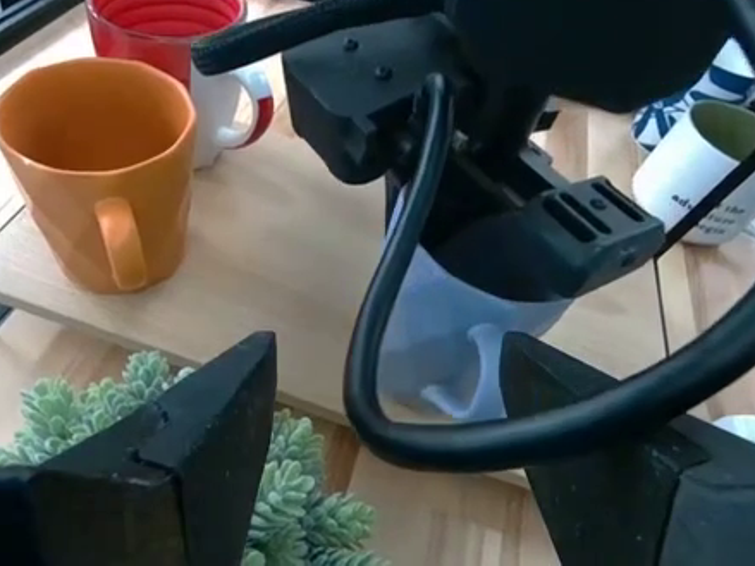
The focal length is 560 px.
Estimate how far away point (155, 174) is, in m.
0.242
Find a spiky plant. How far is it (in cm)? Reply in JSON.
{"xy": [294, 522], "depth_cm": 18.1}
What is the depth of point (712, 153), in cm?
42.7
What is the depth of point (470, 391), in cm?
24.6
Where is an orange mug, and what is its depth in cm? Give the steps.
Location: (95, 119)
Endpoints: (95, 59), (95, 291)
Apparent size = 291 - 59 = 232 px
True size ≈ 11.7 cm
Distance from the camera = focal length × true size / apparent size = 560 × 11.7 / 232 = 28.2 cm
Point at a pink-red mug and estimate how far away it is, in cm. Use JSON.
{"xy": [157, 6], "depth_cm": 33.8}
